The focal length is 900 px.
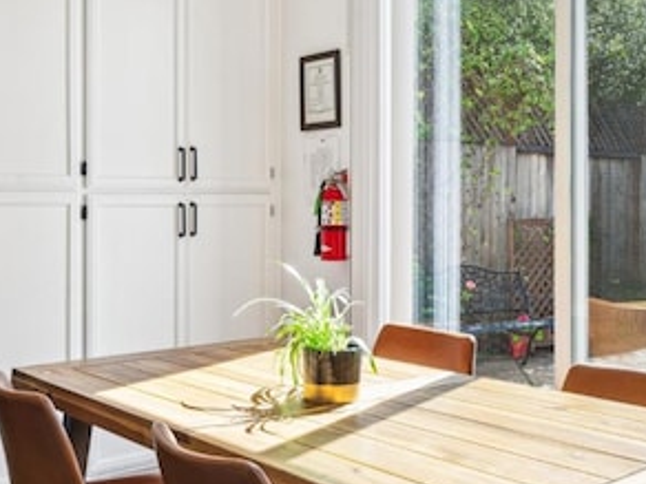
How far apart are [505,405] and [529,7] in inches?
71.5

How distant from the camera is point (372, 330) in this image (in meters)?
3.74

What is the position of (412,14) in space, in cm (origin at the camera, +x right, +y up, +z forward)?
(37, 93, 365)

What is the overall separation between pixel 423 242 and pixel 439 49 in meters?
0.79

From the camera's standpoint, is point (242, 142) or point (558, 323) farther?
point (242, 142)

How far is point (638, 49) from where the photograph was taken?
2811 millimetres

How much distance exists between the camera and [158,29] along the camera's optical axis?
3.87 metres

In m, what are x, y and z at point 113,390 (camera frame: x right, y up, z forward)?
(-0.49, -0.35, 2.18)

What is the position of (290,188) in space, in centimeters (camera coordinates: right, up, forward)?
(-14, 25, 423)

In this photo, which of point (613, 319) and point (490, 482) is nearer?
point (490, 482)

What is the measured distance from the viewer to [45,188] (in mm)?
3597

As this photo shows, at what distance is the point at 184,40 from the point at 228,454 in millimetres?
2658

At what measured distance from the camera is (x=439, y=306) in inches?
144

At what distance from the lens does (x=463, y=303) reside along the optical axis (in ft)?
11.7

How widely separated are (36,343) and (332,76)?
1.63 meters

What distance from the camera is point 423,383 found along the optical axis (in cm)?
217

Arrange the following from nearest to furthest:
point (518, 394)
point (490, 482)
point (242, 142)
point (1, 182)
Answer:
point (490, 482)
point (518, 394)
point (1, 182)
point (242, 142)

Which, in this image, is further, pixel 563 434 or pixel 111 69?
pixel 111 69

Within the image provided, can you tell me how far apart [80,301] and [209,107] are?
1.01 m

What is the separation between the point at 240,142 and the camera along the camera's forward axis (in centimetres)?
413

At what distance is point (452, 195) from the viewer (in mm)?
3594

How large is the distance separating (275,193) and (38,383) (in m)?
2.05

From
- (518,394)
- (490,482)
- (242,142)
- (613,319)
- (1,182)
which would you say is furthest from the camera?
(242,142)
